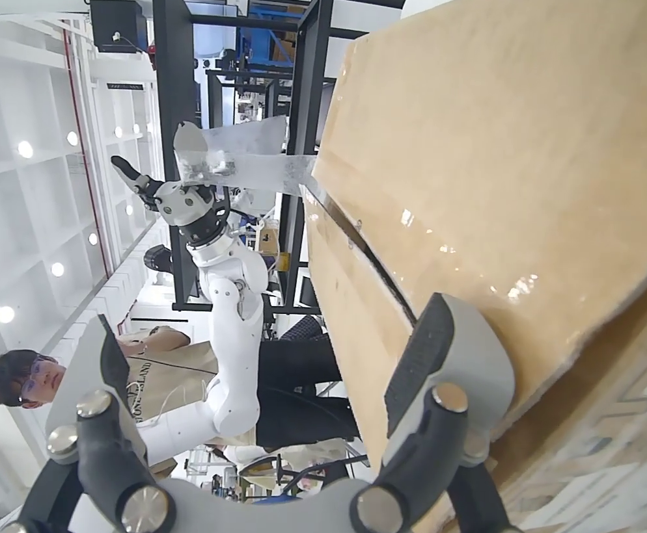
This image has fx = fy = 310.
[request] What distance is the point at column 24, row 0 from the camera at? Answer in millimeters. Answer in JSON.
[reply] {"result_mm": 2476}
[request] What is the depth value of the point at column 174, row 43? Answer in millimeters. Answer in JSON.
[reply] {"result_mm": 674}
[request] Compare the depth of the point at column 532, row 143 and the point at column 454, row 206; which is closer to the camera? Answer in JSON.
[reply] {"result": "point at column 532, row 143"}
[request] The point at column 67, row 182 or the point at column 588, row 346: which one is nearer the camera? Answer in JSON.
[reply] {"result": "point at column 588, row 346"}
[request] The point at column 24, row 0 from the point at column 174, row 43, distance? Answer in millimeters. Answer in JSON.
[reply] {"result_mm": 3635}
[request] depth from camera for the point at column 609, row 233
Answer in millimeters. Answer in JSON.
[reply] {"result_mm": 77}
